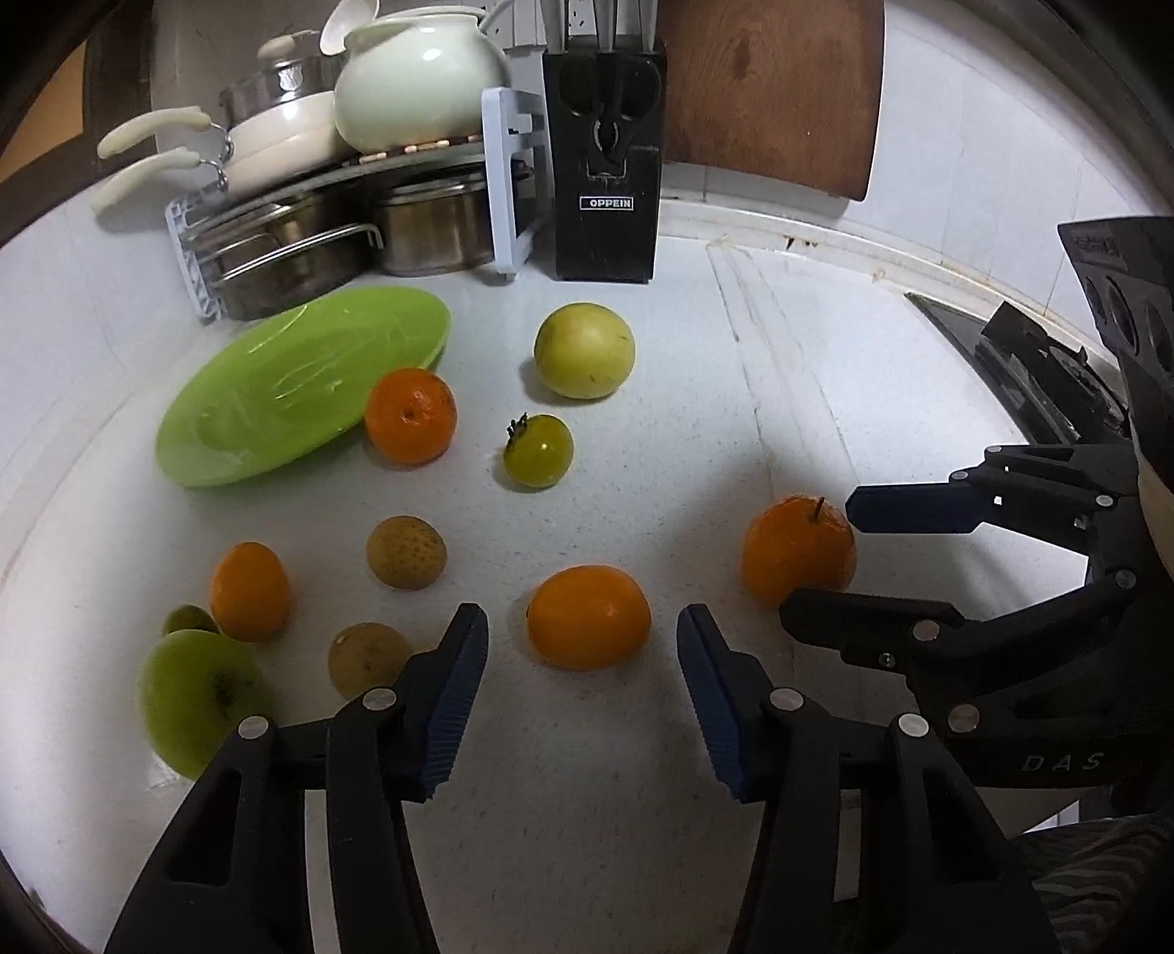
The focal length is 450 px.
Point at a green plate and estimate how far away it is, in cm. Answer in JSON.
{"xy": [295, 382], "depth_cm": 25.1}
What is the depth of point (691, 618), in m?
0.11
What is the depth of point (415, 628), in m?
0.14
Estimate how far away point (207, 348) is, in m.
0.33
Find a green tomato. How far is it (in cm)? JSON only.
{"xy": [540, 448], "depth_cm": 17.3}
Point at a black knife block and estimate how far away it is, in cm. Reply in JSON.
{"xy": [605, 180], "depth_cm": 28.8}
